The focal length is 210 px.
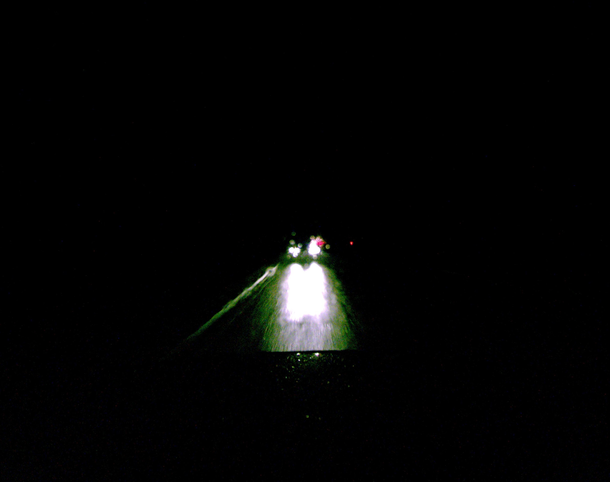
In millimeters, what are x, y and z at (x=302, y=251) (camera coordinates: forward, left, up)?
(17181, 329, -671)

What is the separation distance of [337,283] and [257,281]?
10.3 ft

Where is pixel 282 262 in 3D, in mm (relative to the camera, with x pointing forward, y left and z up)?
(15916, 1766, -1428)

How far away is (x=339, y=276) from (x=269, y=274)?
339 centimetres

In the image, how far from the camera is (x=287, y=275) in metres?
10.4

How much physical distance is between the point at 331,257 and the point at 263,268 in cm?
947

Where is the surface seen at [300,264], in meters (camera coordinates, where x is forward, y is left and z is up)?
(15.07, 0.39, -1.51)

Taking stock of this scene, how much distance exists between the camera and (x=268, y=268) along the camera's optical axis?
1261 cm

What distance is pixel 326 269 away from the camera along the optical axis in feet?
39.6

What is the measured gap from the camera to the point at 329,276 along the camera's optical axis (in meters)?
9.62

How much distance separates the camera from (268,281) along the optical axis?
8.99 metres

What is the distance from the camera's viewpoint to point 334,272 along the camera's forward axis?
35.7ft

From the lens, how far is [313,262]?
56.9 feet

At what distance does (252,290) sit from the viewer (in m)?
7.05

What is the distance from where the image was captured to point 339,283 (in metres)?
8.13
